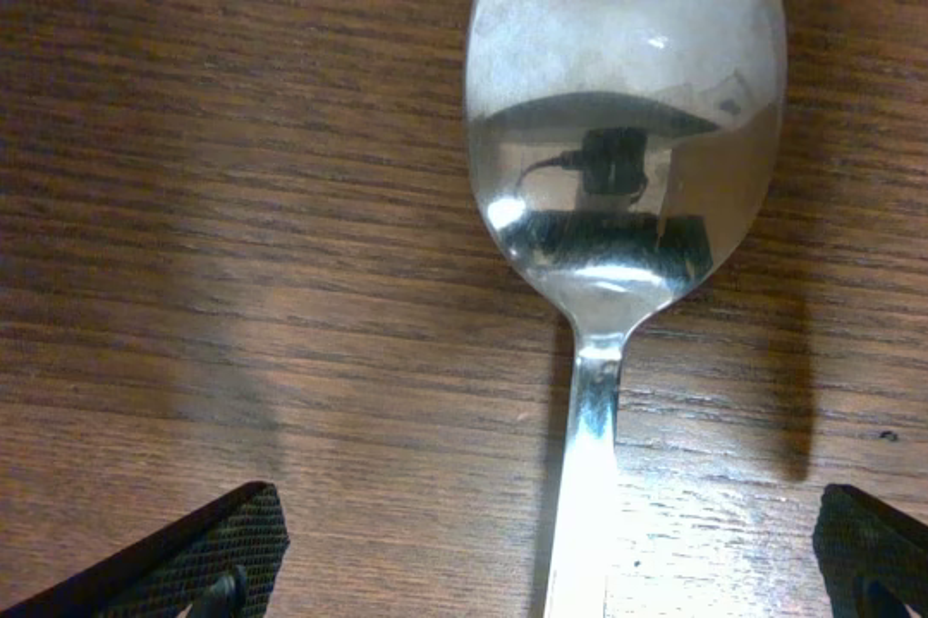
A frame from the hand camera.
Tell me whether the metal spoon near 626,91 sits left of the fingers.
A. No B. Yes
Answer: A
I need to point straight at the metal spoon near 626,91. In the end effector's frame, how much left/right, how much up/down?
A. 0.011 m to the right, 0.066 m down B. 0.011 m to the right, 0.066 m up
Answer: B
